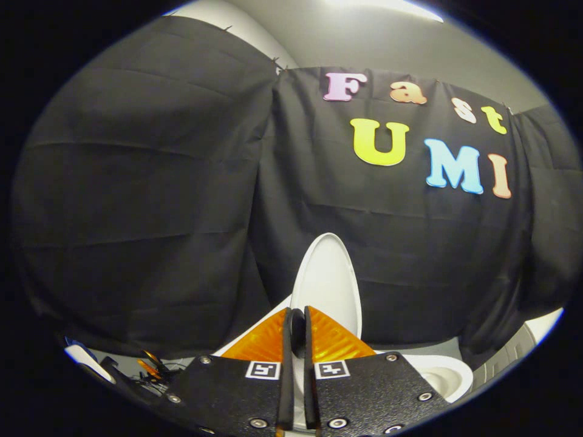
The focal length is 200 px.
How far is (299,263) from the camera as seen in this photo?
0.993 meters

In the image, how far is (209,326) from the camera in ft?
2.548

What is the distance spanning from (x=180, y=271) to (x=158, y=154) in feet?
1.701

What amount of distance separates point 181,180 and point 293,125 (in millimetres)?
679

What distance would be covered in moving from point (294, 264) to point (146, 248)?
2.306ft

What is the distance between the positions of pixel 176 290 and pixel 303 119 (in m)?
1.162

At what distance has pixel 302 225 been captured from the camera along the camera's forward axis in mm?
1013

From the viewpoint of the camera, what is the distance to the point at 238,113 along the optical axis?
0.848 metres

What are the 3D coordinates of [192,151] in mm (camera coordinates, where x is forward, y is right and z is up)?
(690, -402, 312)

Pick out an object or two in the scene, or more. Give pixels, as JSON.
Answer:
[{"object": "toilet bowl", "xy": [445, 373]}, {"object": "toilet lid", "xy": [327, 279]}]

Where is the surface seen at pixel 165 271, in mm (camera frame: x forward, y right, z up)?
(630, -488, -223)

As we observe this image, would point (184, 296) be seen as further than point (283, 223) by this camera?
No

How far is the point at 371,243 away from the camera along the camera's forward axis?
0.911m

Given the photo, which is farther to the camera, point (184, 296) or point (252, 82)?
point (252, 82)

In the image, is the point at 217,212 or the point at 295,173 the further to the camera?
the point at 295,173

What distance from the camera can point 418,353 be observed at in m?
0.753

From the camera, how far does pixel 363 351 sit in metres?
0.077

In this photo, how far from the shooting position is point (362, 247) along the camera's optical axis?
3.034 ft
